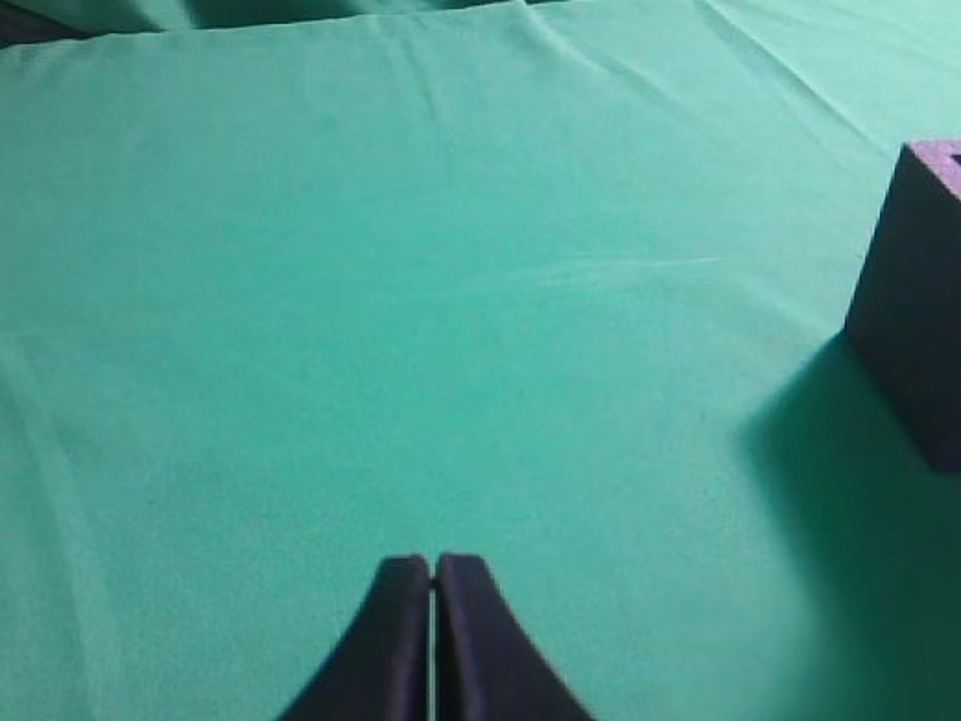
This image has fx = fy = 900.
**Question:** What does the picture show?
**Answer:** A robot gripper's dark fingers point over a surface covered in green cloth, with part of a dark, box-like object with a pinkish-purple top at the right edge.

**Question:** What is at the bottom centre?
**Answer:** The gripper's two dark fingers

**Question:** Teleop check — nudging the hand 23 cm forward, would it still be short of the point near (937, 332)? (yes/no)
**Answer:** No

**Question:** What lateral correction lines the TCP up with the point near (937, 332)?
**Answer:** Right by 15.9 cm

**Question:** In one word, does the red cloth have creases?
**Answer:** Yes, though the cloth is green, not red.

